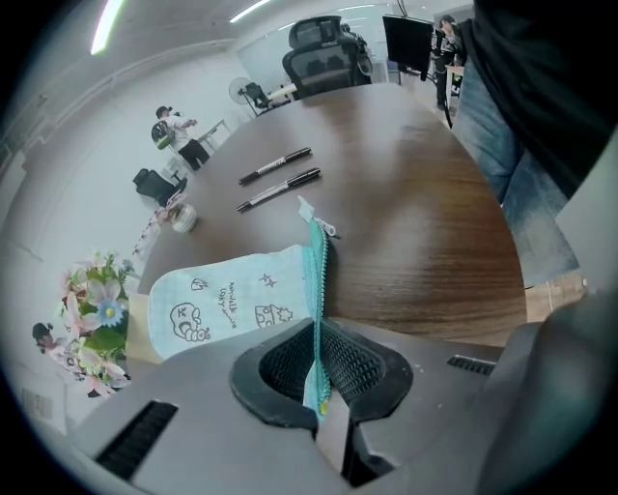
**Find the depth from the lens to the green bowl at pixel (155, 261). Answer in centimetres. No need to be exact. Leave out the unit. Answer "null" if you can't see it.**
null

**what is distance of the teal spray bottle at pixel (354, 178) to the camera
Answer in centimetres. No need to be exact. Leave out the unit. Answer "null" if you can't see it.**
null

